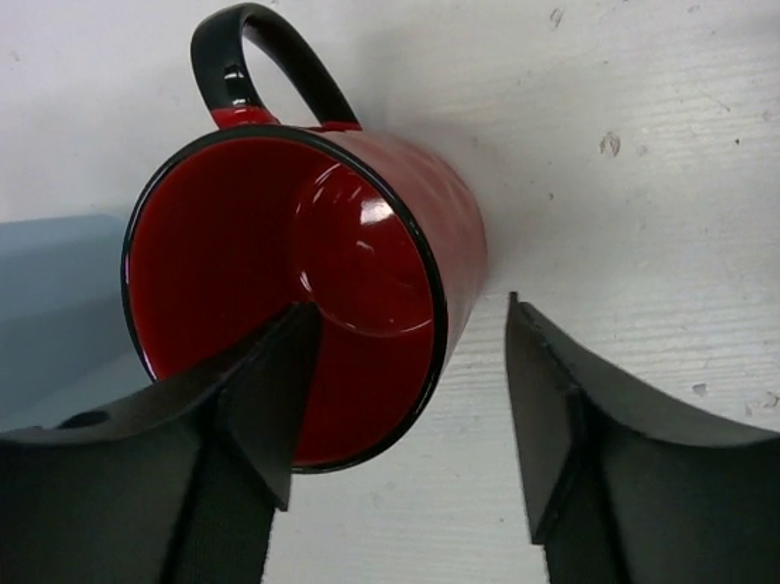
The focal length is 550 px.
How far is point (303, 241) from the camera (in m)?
0.213
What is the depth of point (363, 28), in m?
0.199
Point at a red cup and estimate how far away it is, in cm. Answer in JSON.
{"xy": [268, 216], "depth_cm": 19.3}
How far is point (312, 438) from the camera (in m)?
0.149
